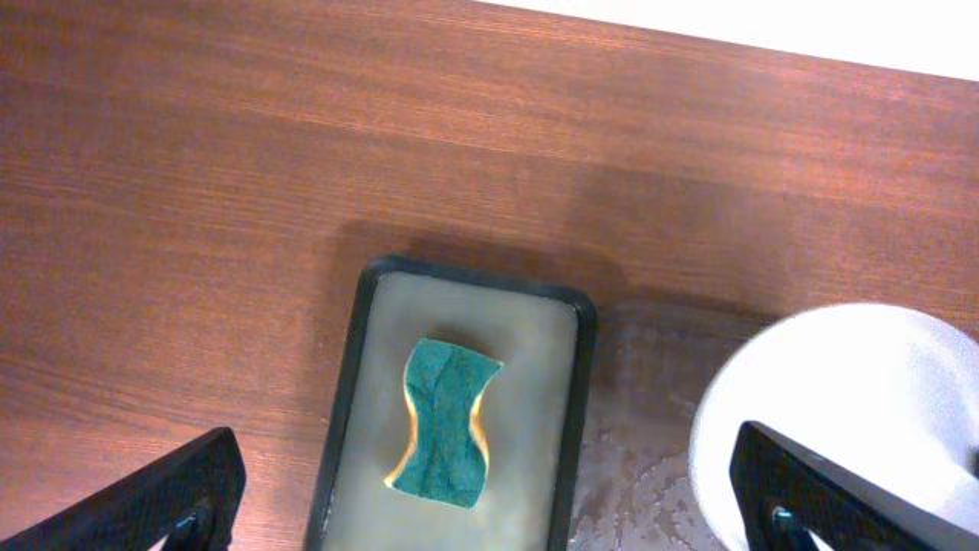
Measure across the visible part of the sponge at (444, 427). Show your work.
True size: about 11.5 cm
Endpoints: (431, 499), (460, 346)
Size in the image = sqrt((460 - 431)^2 + (499 - 346)^2) = 156 px
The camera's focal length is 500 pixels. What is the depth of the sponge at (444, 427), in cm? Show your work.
Distance = focal length * true size / size in the image = 500 * 11.5 / 156 = 36.9 cm
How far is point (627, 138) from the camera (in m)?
0.470
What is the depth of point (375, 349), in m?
0.408
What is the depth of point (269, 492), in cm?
38.7
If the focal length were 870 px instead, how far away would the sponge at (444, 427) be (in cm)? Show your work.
Distance = focal length * true size / size in the image = 870 * 11.5 / 156 = 64.1 cm
